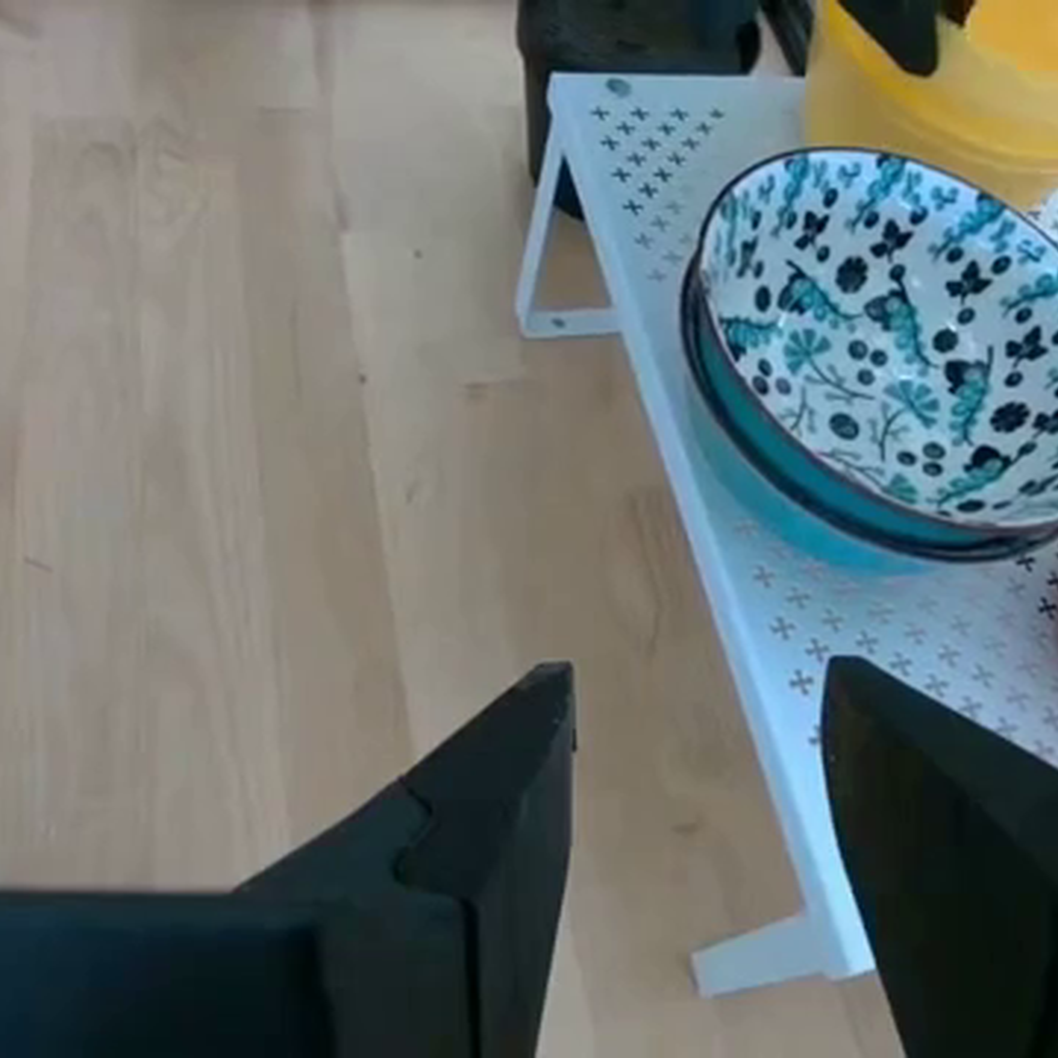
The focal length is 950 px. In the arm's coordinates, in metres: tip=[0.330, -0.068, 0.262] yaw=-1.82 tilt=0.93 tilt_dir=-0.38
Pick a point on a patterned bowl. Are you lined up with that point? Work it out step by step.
Patterned bowl: pixel (924, 380)
Going straight down, the gripper lands at: (496, 980)
Offset right in the picture ≈ 0.106 m
Offset up in the picture ≈ 0.151 m
Picture right, in the arm's axes = (cos(yaw), sin(yaw)) = (cos(-1.82), sin(-1.82)) = (-0.247, -0.969)
Picture up, in the arm's axes = (-sin(yaw), cos(yaw)) = (0.969, -0.247)
Move = offset right × picture right + offset up × picture up = 0.106 × (-0.247, -0.969) + 0.151 × (0.969, -0.247) = (0.120, -0.140) m
Goal = tip + move = (0.330, -0.068) + (0.120, -0.140) = (0.450, -0.208) m
Distance to move = √(0.120² + (-0.140)²) = 0.184 m
Lined up (within 0.02 m)? 0.184 ≥ 0.02, so no
